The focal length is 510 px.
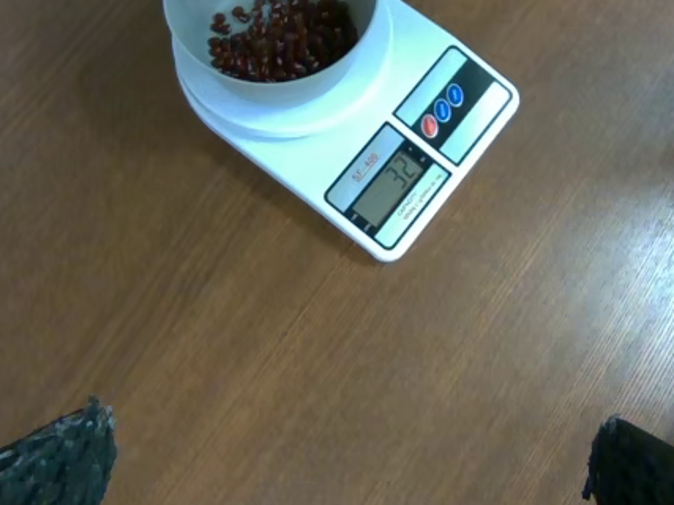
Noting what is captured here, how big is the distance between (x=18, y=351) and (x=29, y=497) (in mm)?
305

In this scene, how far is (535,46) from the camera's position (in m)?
0.372

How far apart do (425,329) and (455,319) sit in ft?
0.067

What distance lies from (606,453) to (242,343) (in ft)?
0.861

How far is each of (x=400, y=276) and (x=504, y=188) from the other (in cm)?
9.6

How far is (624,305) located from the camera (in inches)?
12.89

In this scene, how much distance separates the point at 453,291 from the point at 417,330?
3.5 cm

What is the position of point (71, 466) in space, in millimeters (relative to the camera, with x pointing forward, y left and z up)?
(83, 42, -34)

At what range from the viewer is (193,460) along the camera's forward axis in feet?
1.027

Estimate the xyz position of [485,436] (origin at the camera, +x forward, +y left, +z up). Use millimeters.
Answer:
(311, -92, -114)

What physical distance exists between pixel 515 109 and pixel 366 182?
0.116 m

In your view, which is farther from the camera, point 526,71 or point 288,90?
point 526,71

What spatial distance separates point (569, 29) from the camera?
1.230 feet

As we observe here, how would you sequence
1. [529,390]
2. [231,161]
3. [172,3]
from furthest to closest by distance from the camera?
[231,161], [529,390], [172,3]

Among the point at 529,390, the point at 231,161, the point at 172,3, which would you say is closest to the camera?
the point at 172,3

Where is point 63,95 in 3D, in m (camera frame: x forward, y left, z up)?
(0.374, 0.194, 0.112)

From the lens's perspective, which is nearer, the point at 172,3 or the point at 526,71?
the point at 172,3

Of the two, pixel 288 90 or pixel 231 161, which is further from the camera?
pixel 231 161

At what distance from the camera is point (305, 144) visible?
1.090 ft

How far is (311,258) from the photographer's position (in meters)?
0.340

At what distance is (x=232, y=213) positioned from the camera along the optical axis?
0.349 meters

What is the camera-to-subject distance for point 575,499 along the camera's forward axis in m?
0.301

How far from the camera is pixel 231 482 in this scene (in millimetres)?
310
